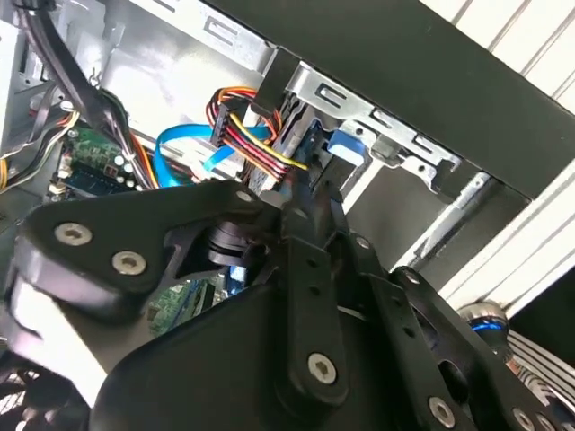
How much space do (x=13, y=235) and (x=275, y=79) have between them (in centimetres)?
30.6

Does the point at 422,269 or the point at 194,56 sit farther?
the point at 194,56

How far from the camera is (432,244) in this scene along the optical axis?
17.6 cm

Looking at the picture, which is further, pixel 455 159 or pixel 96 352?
pixel 455 159

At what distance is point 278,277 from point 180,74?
0.841 ft

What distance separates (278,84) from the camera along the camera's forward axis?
136 millimetres

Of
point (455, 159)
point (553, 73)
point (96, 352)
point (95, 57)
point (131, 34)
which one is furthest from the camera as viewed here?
point (553, 73)

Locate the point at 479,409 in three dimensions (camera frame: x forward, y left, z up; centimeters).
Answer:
(8.7, -4.8, -4.8)

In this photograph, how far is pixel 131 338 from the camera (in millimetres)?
68

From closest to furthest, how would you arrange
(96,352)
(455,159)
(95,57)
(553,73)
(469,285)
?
(96,352)
(455,159)
(95,57)
(553,73)
(469,285)

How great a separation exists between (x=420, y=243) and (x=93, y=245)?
151mm

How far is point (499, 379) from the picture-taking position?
0.294 ft

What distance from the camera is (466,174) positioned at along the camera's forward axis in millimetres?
157

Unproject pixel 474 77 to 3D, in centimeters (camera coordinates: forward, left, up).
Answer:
(13.1, -7.0, 5.0)

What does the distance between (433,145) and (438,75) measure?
0.099 feet

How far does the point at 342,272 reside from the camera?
0.120 metres

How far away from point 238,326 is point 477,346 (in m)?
0.070

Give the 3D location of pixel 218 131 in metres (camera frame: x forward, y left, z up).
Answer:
(0.162, 0.031, 0.037)

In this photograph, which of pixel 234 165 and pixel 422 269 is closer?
pixel 422 269

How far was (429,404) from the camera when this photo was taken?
6.8 cm

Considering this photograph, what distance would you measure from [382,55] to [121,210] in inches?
4.00

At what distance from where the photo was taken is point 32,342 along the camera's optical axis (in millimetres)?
73

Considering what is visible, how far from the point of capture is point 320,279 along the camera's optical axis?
9.0cm
